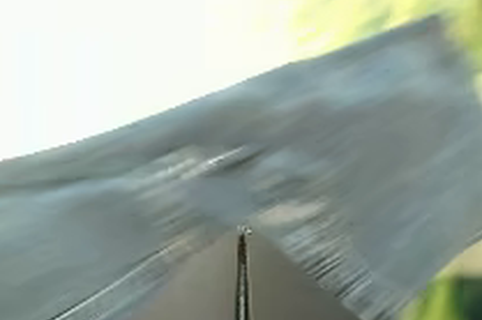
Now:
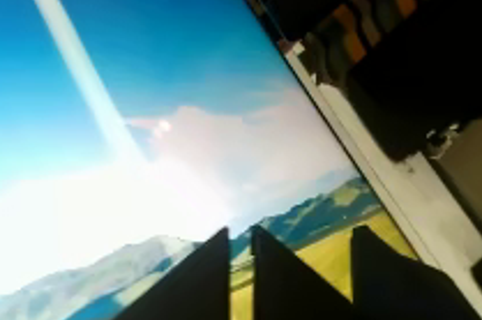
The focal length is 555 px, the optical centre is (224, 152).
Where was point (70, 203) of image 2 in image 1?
[250, 3]
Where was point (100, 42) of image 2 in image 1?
out of view
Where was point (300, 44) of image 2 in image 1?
out of view
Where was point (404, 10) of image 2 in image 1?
out of view
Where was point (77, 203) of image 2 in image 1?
[257, 5]
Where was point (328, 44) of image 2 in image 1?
out of view
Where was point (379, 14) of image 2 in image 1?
out of view
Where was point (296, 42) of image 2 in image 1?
out of view
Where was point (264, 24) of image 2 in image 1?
out of view
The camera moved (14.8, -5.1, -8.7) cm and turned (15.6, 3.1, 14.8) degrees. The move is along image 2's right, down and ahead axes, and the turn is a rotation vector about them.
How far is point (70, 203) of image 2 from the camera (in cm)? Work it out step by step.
Same point in image 1: (250, 3)
Lens distortion: small
With the camera's turn undone = (250, 3) rotated by (-15.6, -3.1, -14.8) degrees = (201, 158)
Shift in x = 201 - 70 = 131 px
Pixels from centre = 201 - 224 = -23 px
Depth = (focal length × move right - pixels from centre × move ahead) / shift = (555 × 14.8 - (-23) × (-8.7)) / 131 = (8214 - 200.1) / 131 = 8013.9 / 131 = 61.2 cm
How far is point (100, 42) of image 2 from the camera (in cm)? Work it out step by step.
Same point in image 1: out of view, so can't triangulate
Depth by eye ≈ 80.6 cm
